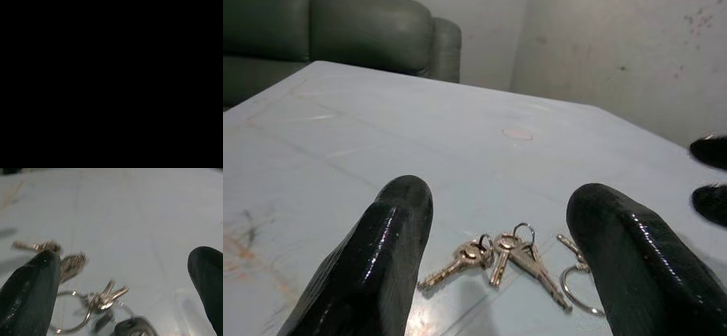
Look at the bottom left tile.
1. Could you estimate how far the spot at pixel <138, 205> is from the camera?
37.1 cm
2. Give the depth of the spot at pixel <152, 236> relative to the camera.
29.4 cm
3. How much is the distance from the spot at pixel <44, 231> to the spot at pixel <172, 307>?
17.9 cm
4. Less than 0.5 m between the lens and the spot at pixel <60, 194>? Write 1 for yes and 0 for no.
1
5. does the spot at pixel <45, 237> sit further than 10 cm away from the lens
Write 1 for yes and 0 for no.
1
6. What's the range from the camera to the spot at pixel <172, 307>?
19.8 cm
